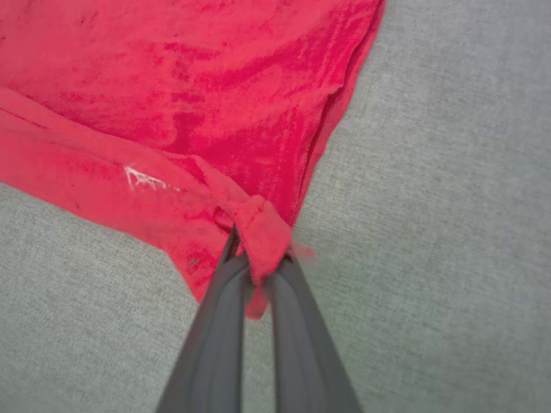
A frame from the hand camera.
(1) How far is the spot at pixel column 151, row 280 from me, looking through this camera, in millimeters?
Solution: 142mm
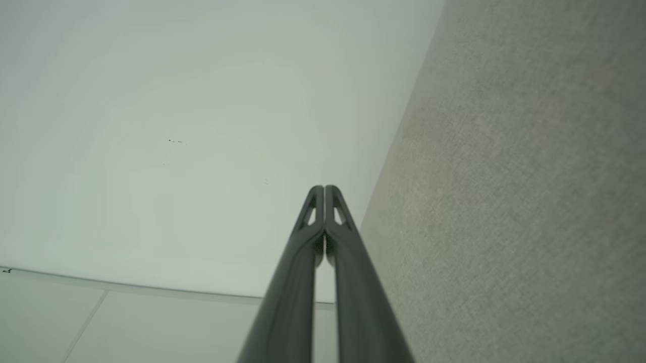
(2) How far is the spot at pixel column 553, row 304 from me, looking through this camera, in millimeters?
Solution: 128mm
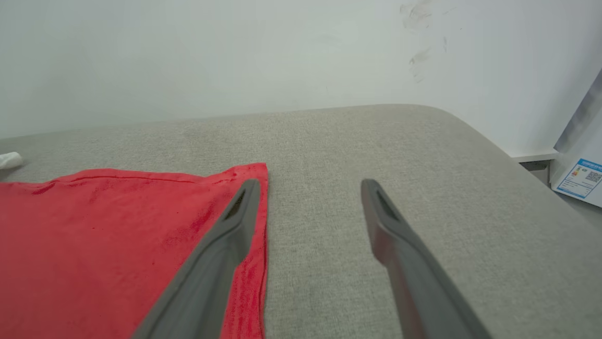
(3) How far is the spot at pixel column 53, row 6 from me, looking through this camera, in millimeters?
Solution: 436mm
